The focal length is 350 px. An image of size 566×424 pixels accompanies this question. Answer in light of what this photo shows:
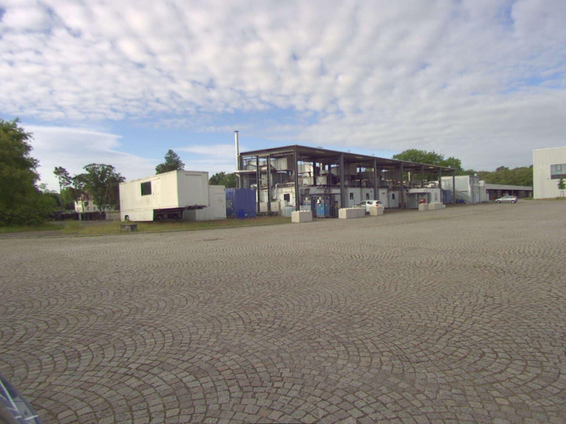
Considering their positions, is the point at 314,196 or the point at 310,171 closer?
the point at 314,196

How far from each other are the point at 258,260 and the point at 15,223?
29068 millimetres

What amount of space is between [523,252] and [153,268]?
9.02 m

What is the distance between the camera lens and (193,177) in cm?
2447

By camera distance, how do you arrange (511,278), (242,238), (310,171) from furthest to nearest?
(310,171) → (242,238) → (511,278)

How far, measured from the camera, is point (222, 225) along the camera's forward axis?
2440 cm

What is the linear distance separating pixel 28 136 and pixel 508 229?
137 ft

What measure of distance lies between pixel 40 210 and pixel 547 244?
34.8 metres

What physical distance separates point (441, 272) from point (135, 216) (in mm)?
26120

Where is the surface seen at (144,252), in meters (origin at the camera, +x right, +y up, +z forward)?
(-4.50, -1.28, 11.50)

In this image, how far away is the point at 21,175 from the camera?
1156 inches

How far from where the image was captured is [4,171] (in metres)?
28.0

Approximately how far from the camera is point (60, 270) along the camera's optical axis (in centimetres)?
876

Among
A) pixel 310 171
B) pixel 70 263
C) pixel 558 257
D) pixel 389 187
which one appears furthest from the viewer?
pixel 389 187

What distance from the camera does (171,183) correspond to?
24.0 meters

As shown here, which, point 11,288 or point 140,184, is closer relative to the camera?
point 11,288

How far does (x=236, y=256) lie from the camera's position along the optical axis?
32.8 feet

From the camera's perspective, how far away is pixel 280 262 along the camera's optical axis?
899 centimetres

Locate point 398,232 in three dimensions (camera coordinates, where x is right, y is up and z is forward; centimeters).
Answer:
(470, -81, 1439)

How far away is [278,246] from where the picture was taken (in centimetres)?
1153

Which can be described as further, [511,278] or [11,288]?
[11,288]

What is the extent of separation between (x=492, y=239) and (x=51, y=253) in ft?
48.7

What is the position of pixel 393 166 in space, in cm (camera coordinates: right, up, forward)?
(1926, 772, 6157)
